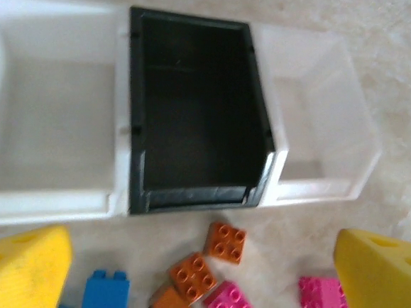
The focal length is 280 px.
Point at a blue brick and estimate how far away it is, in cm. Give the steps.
Location: (105, 287)
Edges: (85, 288), (129, 288)
Apparent span = 129 − 85 = 44 px
True span ≈ 3.2 cm
Depth = focal length × true span ÷ apparent span = 280 × 3.2 ÷ 44 = 20.4 cm
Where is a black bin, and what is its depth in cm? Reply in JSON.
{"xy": [191, 196], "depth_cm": 24.4}
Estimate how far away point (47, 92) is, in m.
0.28
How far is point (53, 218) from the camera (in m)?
0.21
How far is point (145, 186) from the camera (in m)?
0.23
